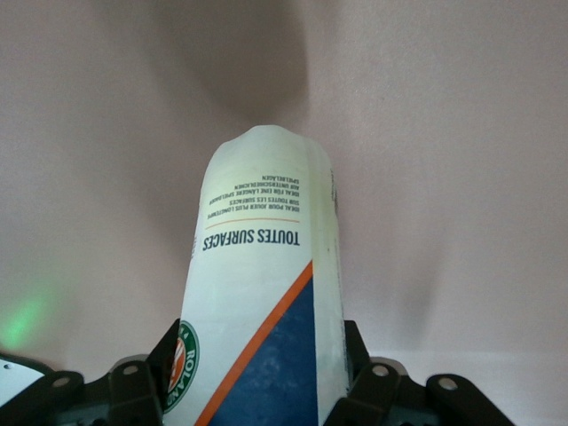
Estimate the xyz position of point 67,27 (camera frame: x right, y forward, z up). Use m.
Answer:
(-0.141, 0.220, 0.122)

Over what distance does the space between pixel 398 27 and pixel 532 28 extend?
0.258ft

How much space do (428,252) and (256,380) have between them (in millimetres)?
273

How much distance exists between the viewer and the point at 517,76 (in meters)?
0.22

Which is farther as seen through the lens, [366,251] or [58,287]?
[58,287]

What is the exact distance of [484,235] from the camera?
31.7 cm

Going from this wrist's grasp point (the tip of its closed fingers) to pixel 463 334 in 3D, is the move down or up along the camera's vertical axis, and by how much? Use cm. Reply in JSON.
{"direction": "down", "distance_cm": 8.5}

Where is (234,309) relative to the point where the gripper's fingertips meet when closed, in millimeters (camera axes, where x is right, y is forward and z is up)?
(-8, -45, 30)

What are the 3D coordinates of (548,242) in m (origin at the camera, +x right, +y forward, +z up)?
(0.245, 0.318, -0.024)

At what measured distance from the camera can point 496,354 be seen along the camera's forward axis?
45.7cm

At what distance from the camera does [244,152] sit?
0.526 ft

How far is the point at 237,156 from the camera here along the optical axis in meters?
0.16

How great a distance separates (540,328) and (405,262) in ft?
0.71

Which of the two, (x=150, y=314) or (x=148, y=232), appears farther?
(x=150, y=314)

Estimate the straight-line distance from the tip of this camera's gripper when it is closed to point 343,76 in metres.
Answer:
0.18

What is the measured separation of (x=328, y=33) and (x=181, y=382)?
0.21 m

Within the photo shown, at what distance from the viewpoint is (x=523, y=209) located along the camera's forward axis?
0.966ft

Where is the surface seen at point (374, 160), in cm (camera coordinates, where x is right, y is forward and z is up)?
(6.9, 27.2, 4.5)

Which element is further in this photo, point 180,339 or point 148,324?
point 148,324

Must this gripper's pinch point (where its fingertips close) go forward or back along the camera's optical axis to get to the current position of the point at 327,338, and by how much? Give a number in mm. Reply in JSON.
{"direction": "back", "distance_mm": 45}

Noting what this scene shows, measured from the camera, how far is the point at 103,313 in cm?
44.8

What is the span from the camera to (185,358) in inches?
4.62

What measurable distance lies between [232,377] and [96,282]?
362 mm

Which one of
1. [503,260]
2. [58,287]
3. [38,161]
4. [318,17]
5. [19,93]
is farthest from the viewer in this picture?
[58,287]

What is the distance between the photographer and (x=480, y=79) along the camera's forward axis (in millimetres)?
226

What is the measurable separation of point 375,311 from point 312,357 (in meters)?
0.32

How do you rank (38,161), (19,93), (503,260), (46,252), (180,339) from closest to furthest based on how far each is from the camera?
(180,339), (19,93), (38,161), (503,260), (46,252)
